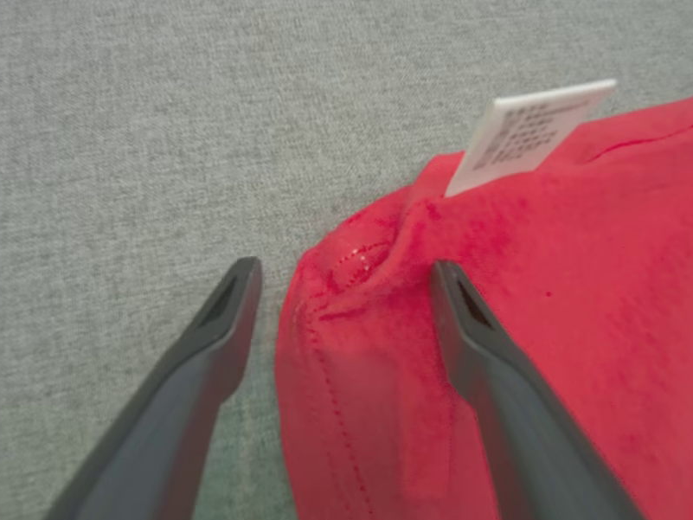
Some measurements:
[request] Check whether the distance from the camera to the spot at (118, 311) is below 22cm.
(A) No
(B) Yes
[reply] (B)
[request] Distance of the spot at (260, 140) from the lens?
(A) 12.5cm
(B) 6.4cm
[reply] (A)
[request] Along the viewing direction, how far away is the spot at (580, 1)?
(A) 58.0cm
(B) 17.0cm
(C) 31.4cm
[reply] (B)
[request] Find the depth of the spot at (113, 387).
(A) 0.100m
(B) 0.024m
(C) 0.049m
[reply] (A)
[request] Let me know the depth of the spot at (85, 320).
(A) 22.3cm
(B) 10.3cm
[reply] (B)
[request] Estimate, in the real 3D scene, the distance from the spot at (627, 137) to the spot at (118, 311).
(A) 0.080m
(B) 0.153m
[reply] (B)
